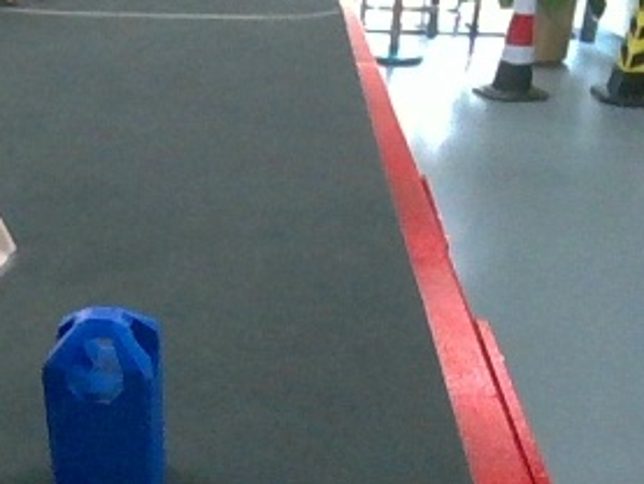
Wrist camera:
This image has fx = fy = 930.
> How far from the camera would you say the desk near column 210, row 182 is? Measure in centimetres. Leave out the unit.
83.9
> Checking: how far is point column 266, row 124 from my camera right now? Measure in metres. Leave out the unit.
1.008
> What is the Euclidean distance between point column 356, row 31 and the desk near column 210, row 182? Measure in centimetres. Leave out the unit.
70.6
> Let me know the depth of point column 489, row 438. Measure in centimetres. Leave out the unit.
50.8
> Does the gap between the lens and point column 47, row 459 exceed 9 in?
Yes
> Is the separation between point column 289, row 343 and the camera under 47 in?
Yes
